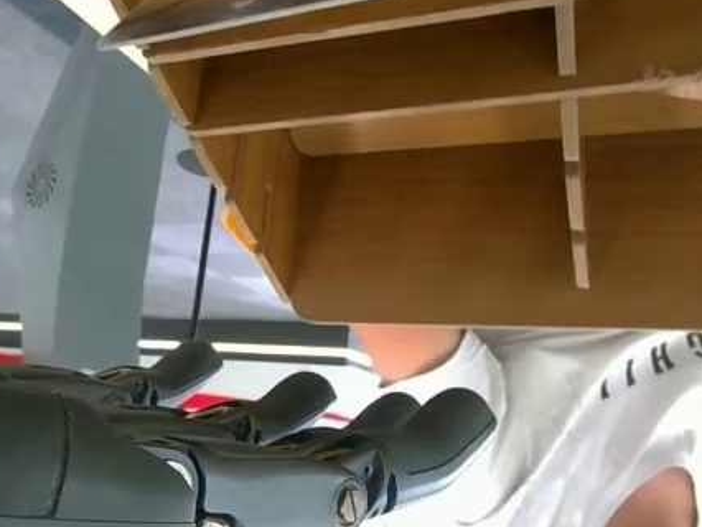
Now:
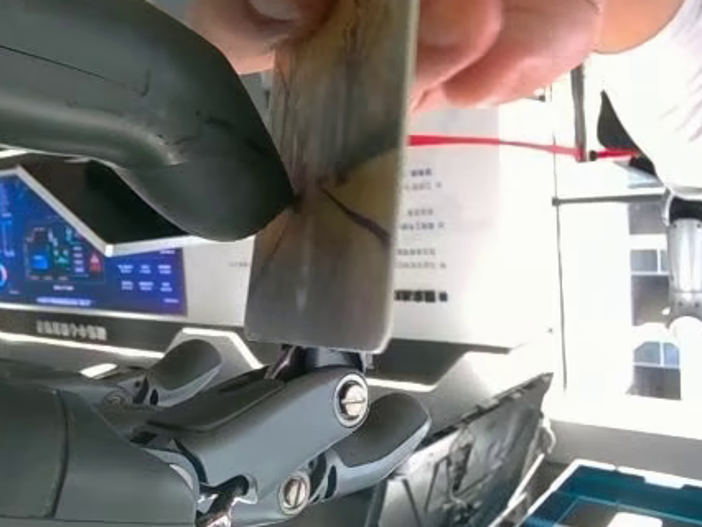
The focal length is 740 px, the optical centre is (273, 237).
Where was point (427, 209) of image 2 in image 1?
hidden
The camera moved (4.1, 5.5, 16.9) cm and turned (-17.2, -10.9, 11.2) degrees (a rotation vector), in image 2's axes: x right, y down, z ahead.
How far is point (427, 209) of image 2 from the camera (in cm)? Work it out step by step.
Same point in image 1: hidden, so can't triangulate
Depth ≈ 375.9 cm
